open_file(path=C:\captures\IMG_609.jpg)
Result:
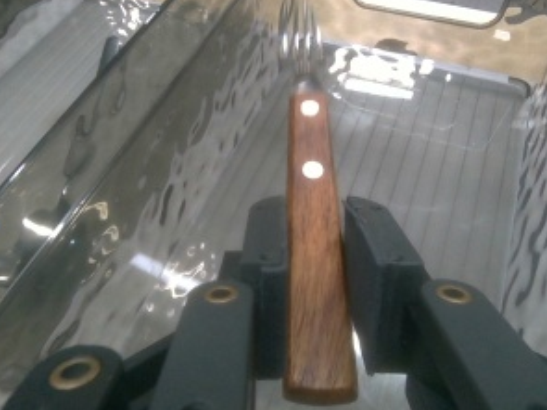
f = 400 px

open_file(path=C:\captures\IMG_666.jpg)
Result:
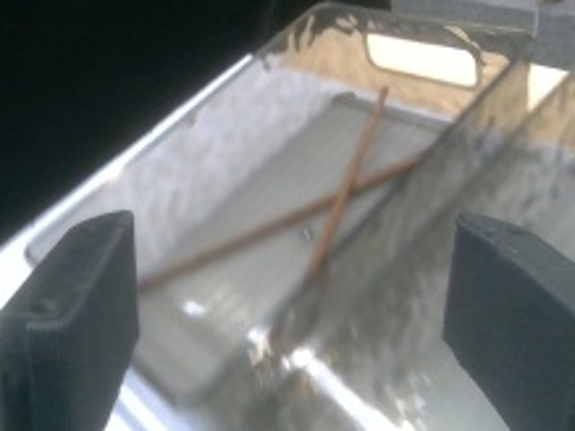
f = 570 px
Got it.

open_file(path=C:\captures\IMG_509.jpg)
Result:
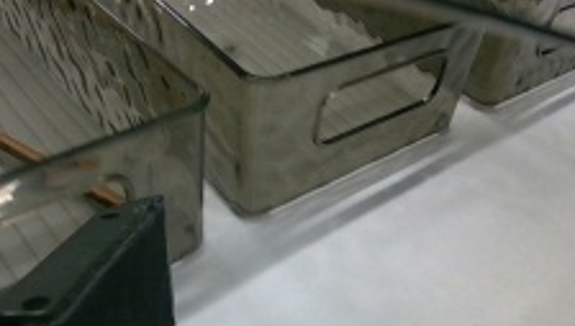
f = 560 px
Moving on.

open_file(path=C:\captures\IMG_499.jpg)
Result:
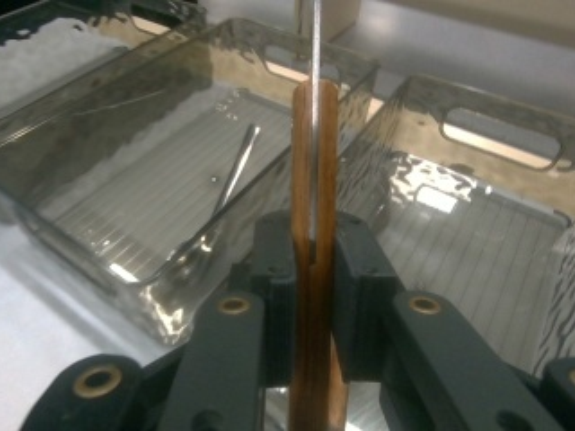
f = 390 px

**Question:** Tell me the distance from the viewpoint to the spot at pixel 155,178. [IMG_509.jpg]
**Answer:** 19.6 cm

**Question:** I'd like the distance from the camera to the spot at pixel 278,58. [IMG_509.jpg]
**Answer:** 36.5 cm

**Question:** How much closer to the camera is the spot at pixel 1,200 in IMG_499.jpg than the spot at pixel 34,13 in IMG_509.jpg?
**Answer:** 8.6 cm

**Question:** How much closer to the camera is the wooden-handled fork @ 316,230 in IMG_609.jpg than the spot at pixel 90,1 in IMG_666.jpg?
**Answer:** 90.8 cm

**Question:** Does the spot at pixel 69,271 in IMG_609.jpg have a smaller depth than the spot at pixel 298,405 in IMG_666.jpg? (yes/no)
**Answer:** yes

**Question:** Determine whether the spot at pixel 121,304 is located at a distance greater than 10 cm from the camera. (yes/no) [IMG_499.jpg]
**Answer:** yes

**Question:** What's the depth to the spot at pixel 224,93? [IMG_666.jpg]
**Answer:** 36.8 cm

